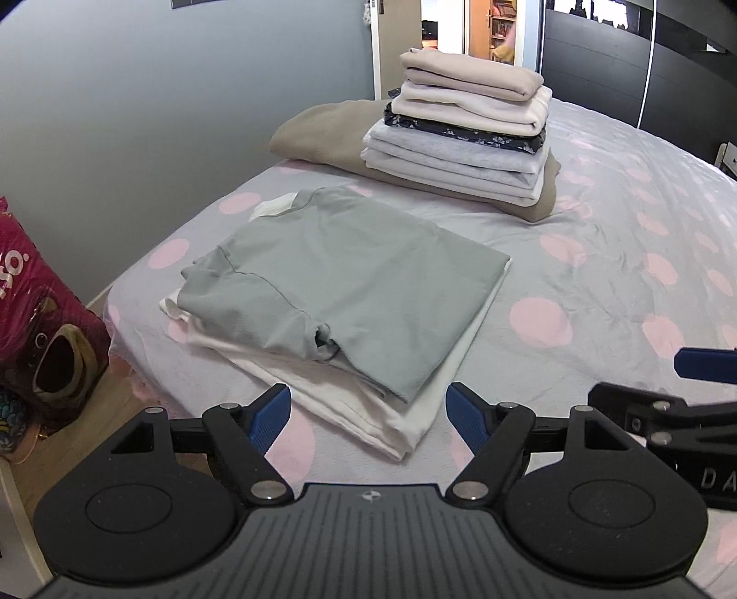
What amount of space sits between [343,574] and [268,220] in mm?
428

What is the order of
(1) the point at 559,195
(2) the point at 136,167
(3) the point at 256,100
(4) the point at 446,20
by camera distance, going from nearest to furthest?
(1) the point at 559,195 < (2) the point at 136,167 < (3) the point at 256,100 < (4) the point at 446,20

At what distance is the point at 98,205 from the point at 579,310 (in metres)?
1.377

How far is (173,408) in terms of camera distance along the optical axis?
0.313m

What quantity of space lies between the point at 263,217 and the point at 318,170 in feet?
0.697

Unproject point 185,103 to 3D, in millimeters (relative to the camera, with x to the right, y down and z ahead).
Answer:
(-717, -793, 1011)

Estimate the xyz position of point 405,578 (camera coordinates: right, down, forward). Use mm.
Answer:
(5, 40, 40)

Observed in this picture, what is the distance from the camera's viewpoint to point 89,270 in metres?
0.955

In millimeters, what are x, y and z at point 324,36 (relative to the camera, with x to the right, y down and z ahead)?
(-240, -1406, 1354)

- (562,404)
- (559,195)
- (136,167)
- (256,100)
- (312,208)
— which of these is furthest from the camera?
(256,100)

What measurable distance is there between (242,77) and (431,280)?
139.9 cm

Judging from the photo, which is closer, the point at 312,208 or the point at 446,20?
the point at 312,208

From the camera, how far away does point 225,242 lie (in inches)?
14.18

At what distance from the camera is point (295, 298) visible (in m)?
0.312

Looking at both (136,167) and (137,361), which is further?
(136,167)

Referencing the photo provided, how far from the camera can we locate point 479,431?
0.344 ft

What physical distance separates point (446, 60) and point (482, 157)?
0.470ft

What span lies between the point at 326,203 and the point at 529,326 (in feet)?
0.934

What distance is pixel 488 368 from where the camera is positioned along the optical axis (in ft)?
0.977

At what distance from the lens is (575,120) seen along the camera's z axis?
0.906 m

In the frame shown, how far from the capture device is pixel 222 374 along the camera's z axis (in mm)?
308

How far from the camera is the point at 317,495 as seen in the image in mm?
59

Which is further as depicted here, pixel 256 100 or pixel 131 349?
pixel 256 100
